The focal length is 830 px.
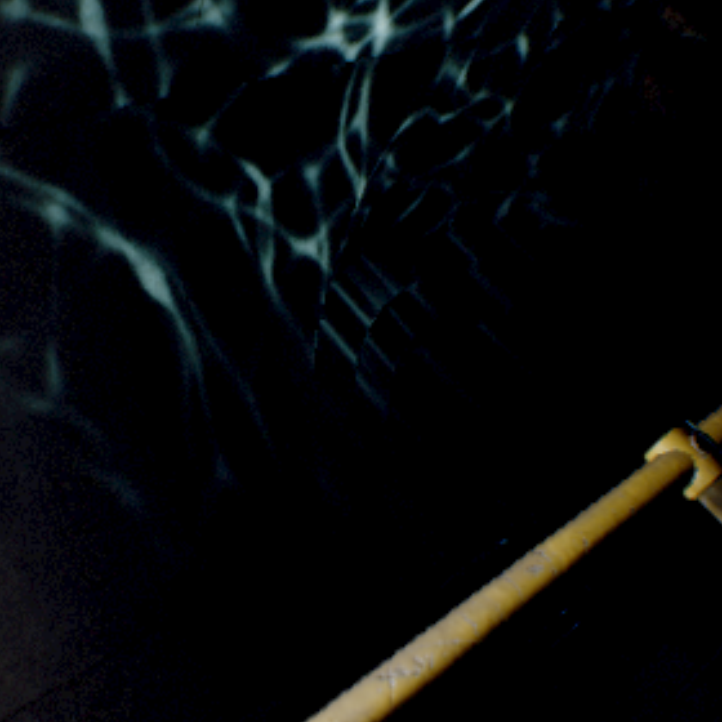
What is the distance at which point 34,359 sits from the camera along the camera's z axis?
3638 mm

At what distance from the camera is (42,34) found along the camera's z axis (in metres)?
2.92

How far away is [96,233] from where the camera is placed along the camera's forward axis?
12.3 feet

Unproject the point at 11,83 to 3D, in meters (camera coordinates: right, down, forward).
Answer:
(-1.31, -1.03, 2.97)

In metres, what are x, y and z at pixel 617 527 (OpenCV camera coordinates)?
(0.27, 0.18, 0.94)

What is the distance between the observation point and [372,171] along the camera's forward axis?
5.04 m

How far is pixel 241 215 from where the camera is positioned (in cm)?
434

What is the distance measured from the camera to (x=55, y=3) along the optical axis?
2.88 metres

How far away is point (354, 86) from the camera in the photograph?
15.1ft

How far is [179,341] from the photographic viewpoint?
4.18 m

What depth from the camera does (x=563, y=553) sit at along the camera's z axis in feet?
2.88
